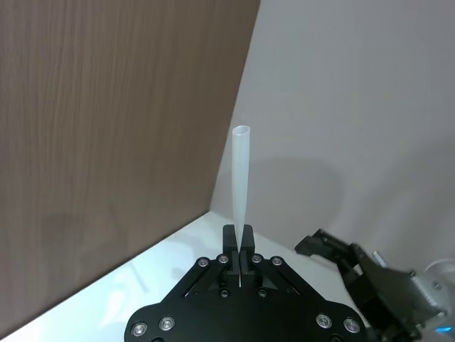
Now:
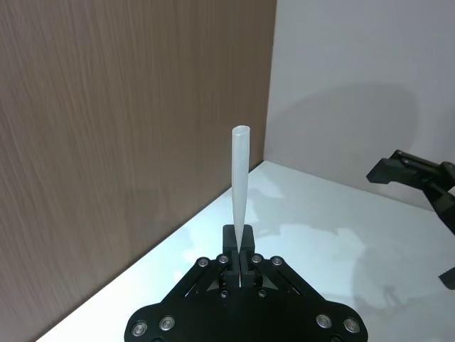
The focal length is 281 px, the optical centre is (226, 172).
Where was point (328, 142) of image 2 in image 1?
[269, 203]
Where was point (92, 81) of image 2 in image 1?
[63, 118]
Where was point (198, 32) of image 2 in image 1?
[170, 90]
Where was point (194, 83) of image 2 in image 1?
[158, 133]
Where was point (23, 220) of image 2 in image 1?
out of view
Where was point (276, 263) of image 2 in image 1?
on the gripper
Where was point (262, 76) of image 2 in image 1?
[220, 135]
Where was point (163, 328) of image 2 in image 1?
on the gripper
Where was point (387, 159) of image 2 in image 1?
[311, 237]
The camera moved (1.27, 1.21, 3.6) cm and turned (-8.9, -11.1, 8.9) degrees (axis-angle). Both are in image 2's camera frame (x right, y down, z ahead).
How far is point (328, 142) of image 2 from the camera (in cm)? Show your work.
In image 1: (269, 203)
Lens distortion: small
With the camera's turn undone = (269, 203) rotated by (8.9, 11.1, -8.9) degrees = (328, 148)
Shift in y = 148 - 142 = 6 px, too small to triangulate
Estimated depth: about 68.3 cm
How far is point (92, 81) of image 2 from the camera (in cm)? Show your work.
In image 1: (63, 118)
Lens distortion: small
With the camera's turn undone = (63, 118) rotated by (8.9, 11.1, -8.9) degrees = (116, 99)
Shift in x = 116 - 92 = 24 px
Pixels from centre = 116 - 226 = -110 px
Depth = (focal length * move right - pixels from centre * move ahead) / shift = (281 * 1.27 - (-110) * 3.6) / 24 = (356.87 - (-396)) / 24 = 752.87 / 24 = 31.4 cm
